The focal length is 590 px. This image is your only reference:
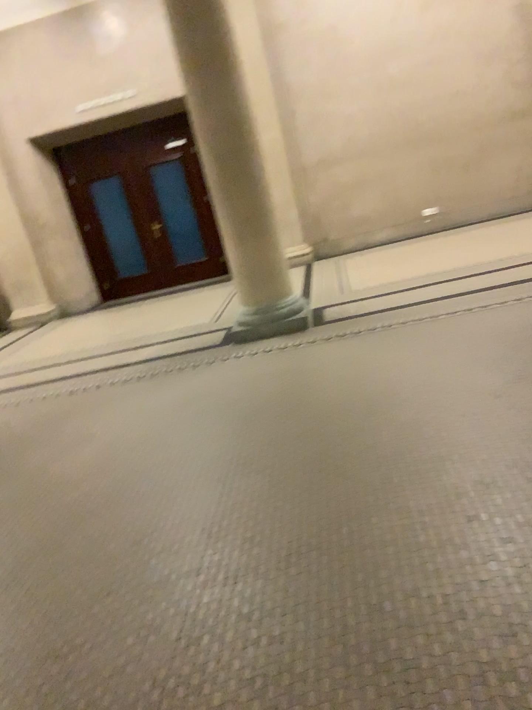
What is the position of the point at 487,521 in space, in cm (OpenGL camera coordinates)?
(81, -63, -213)

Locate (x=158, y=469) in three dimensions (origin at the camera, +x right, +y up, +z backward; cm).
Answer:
(-59, -68, -329)

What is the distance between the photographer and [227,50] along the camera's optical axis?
16.0 feet

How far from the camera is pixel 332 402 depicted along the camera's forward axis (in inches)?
141

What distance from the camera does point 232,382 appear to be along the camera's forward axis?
4418mm

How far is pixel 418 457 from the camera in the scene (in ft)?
8.80

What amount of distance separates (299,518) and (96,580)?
2.82ft

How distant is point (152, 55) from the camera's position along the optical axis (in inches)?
195

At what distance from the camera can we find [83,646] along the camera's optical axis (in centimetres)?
204

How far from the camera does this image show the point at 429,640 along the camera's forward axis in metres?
1.69

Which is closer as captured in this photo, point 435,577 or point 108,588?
point 435,577

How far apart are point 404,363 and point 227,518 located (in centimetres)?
179

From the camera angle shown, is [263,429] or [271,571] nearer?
[271,571]

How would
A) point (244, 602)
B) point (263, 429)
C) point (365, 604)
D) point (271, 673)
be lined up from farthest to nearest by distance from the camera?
1. point (263, 429)
2. point (244, 602)
3. point (365, 604)
4. point (271, 673)

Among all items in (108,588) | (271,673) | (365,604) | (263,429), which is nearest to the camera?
(271,673)

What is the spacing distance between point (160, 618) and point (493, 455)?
151 centimetres

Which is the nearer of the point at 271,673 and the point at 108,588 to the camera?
the point at 271,673

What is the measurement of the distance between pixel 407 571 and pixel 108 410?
10.1 feet

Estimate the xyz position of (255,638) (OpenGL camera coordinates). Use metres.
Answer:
(-0.03, -0.92, -1.87)

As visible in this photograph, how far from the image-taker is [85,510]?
3.02 meters

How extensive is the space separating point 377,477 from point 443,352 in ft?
5.00

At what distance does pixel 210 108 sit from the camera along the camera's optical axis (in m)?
4.95

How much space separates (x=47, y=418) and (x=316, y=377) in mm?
2226
